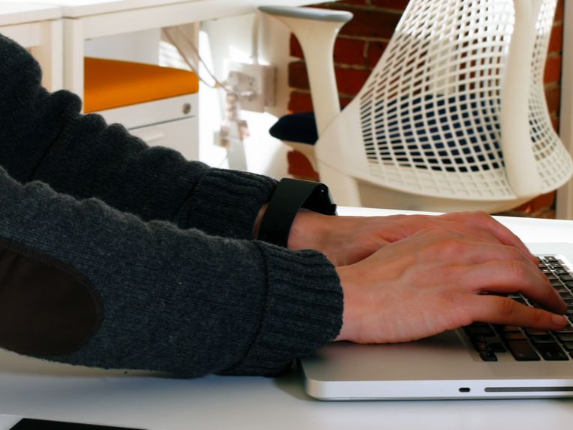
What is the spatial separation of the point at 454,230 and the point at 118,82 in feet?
4.55

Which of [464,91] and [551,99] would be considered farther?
[551,99]

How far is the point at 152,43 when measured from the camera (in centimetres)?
290

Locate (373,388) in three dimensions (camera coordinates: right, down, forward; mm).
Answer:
(45, 89, 484)

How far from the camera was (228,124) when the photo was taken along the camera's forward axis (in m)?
3.17

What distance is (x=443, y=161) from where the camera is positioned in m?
1.76

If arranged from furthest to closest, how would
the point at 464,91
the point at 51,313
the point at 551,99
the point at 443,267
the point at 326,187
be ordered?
the point at 551,99
the point at 464,91
the point at 326,187
the point at 443,267
the point at 51,313

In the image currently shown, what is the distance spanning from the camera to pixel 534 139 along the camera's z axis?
179cm

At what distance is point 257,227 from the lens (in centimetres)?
68

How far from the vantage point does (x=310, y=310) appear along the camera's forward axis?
1.66 feet

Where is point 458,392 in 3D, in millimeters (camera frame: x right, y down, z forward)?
(89, 92, 490)

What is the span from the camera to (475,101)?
171 centimetres

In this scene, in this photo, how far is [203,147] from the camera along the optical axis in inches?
127

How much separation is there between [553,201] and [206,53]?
1244 mm

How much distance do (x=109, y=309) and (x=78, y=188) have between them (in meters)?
0.26

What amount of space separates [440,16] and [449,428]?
133cm

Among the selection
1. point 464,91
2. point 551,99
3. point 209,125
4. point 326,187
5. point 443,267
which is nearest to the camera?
point 443,267

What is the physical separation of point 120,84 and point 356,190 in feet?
1.73

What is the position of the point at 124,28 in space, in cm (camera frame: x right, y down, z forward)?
(-28, -32, 162)

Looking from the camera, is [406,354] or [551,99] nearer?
[406,354]

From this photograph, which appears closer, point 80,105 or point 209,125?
point 80,105

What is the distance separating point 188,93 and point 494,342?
5.24 ft

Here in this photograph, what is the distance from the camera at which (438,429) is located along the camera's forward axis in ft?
1.52
